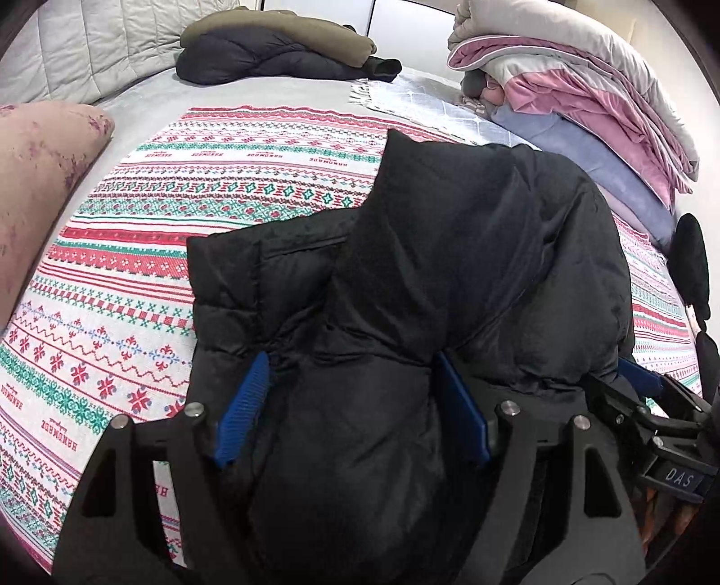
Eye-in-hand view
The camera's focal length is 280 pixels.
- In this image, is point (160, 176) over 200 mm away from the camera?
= Yes
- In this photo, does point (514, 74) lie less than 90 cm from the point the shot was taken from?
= Yes
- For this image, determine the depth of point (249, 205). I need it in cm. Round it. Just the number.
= 23
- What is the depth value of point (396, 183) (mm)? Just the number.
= 110
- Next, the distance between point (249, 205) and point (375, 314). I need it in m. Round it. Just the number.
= 0.17
